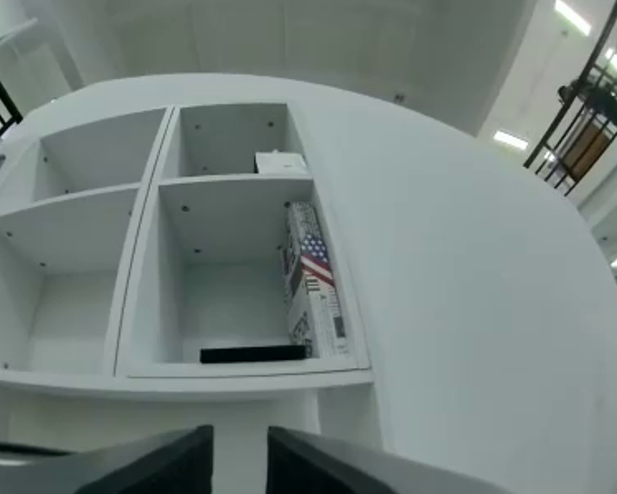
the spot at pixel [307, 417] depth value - 43.2 centimeters
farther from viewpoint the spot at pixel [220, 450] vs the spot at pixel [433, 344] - the spot at pixel [433, 344]
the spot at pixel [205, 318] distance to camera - 47.3 centimeters
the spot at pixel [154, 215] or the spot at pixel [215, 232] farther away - the spot at pixel [215, 232]
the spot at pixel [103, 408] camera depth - 32.6 centimeters
